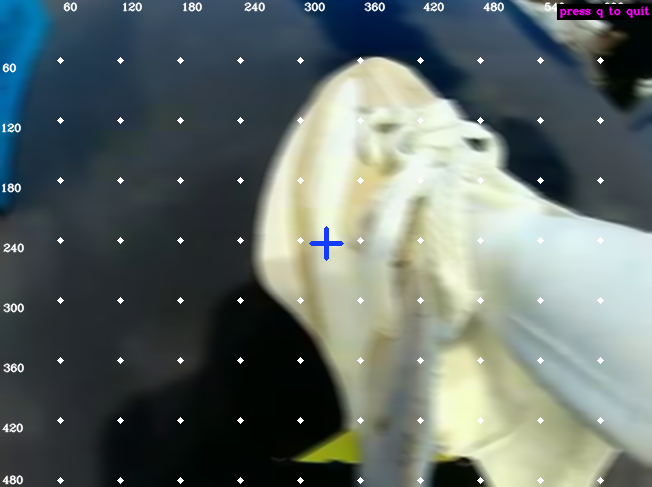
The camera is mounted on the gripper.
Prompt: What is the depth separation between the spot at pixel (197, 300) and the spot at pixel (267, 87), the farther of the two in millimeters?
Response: Approx. 59 millimetres.

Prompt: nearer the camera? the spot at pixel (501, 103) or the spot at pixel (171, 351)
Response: The spot at pixel (171, 351).

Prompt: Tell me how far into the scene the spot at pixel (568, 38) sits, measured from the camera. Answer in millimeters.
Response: Approx. 1374 millimetres.

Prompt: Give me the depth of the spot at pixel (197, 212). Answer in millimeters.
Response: Approx. 202 millimetres.

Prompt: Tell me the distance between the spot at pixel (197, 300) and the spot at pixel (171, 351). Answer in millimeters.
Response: Approx. 32 millimetres.

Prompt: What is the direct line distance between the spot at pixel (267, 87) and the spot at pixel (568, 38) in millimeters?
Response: Approx. 2124 millimetres.

